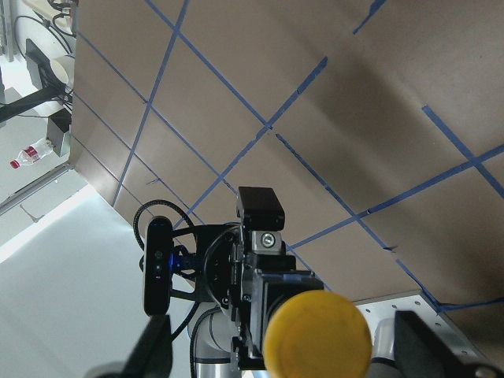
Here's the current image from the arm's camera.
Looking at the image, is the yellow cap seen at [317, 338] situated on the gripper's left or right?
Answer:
Right.
